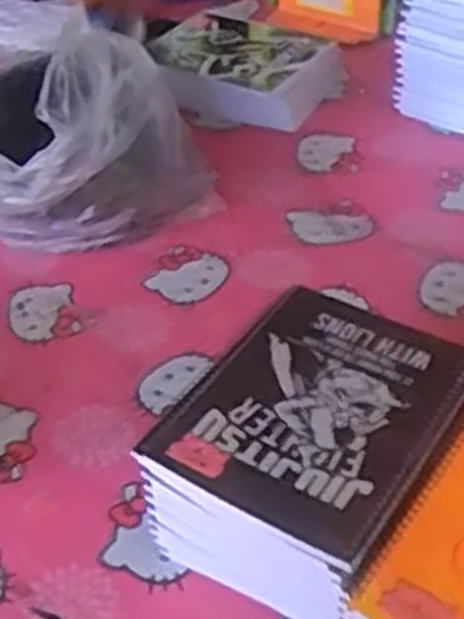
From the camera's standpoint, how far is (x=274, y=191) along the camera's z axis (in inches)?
41.83

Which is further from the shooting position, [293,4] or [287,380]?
[293,4]

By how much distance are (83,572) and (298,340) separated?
0.227 metres

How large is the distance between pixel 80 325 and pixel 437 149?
0.460 metres

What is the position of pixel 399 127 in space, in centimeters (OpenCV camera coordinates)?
(19.4, -21.1, 114.0)

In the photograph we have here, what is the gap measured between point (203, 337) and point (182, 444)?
251mm

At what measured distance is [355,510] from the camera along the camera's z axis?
1.986 feet

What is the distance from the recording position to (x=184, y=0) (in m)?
1.478

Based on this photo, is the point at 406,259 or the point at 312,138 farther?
the point at 312,138

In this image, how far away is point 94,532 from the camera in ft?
2.410

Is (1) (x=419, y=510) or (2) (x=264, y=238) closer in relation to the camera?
(1) (x=419, y=510)

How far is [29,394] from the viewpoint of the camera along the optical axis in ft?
2.755

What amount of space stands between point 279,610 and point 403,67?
2.208 ft

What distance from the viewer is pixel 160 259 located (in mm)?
986

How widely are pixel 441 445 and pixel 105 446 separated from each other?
28.8cm

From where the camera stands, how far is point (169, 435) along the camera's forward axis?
0.656m

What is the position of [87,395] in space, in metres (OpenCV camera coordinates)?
(-0.125, 0.074, 0.841)

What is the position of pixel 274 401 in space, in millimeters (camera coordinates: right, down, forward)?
(27, 61, 666)

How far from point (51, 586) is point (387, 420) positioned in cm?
26.4

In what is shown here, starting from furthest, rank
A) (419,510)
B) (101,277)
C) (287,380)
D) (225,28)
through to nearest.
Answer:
1. (225,28)
2. (101,277)
3. (287,380)
4. (419,510)

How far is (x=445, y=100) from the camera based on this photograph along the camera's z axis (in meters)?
1.106

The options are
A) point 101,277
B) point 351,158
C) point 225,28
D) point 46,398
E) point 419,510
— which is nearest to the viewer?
point 419,510

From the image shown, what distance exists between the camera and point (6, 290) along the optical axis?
3.149 feet
